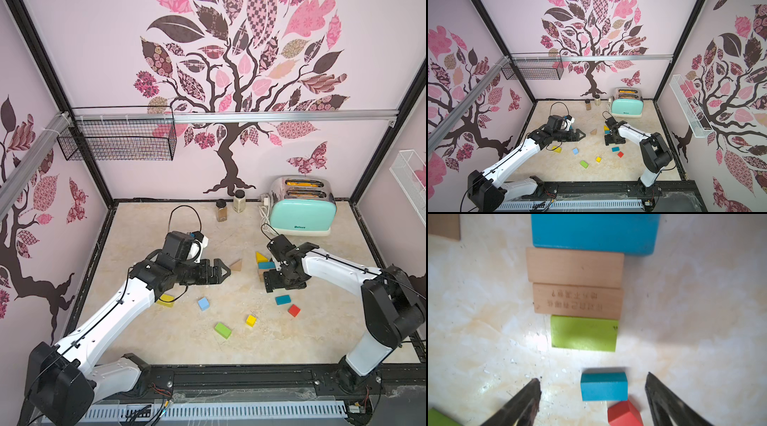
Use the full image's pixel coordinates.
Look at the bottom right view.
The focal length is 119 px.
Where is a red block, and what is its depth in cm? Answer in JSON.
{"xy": [624, 415], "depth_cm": 13.6}
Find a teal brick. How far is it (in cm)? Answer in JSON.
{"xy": [603, 386], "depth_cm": 12.6}
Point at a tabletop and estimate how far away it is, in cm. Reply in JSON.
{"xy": [703, 305], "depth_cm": 11.1}
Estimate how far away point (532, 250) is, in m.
0.091
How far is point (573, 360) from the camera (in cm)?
13.3
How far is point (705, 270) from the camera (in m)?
0.103
